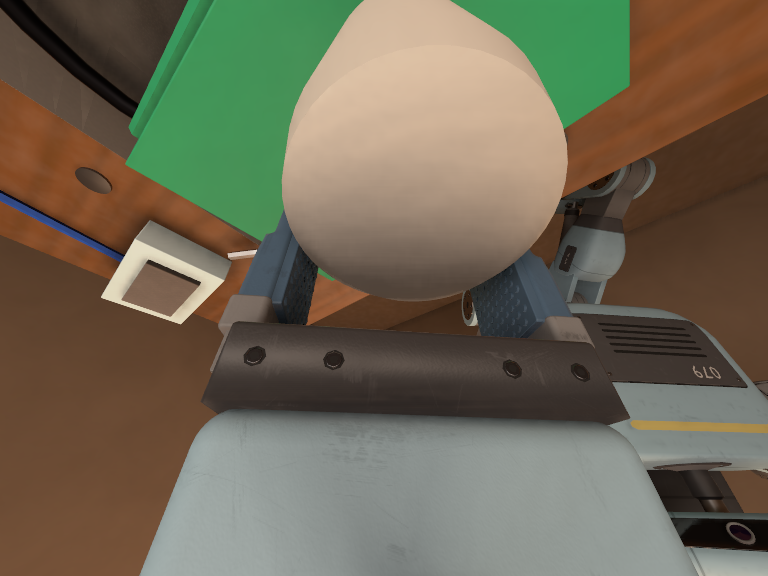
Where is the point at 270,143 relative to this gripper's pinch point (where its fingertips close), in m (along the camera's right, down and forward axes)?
(-0.130, -0.134, 0.161)

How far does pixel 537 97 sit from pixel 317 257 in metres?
0.072

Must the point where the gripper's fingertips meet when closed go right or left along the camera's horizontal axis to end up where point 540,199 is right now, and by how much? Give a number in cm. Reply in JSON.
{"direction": "right", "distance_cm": 3.4}

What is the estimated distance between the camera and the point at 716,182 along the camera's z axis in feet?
4.319

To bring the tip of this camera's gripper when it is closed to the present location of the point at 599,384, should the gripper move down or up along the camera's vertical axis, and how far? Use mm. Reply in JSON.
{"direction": "down", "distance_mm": 45}

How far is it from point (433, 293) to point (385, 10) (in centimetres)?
8.5

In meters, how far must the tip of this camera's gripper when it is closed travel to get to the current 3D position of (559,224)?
1.731

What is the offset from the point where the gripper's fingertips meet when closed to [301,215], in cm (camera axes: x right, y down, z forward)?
(-3.2, 0.0, -5.1)

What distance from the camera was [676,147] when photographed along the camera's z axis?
3.898 feet

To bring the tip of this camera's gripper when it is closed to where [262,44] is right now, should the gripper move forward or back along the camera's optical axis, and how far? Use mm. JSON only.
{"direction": "forward", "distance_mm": 98}

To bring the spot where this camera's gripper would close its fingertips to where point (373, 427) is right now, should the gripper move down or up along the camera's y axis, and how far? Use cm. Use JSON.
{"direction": "down", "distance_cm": 5.0}

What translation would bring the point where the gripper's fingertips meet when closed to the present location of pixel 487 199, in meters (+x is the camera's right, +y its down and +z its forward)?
(0.019, -0.001, -0.060)

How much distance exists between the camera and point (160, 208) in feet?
1.557

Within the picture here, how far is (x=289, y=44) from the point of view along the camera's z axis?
23.0 cm

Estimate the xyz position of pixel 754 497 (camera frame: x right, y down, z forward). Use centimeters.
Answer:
(123.8, 70.0, 90.3)

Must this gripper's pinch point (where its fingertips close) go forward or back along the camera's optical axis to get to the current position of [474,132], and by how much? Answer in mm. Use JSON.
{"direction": "back", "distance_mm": 72}

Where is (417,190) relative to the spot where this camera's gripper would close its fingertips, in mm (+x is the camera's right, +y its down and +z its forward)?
(1, -3, -62)

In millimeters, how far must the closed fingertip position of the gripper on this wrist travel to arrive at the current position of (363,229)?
55

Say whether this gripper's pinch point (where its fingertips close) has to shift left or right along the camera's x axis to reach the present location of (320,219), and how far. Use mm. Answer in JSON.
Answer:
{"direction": "left", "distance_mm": 25}

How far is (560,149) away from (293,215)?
74 millimetres
